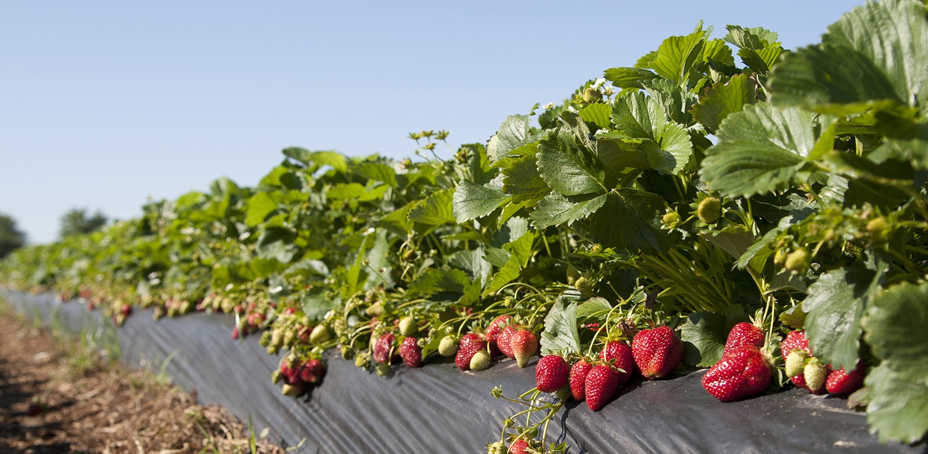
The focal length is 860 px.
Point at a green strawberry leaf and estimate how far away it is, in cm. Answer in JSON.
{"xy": [831, 82], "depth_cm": 46.8}
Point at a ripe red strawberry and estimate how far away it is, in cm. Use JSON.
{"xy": [738, 374], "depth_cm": 55.4}
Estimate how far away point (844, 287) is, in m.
0.50
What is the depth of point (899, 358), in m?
0.43
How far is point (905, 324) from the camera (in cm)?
43.7
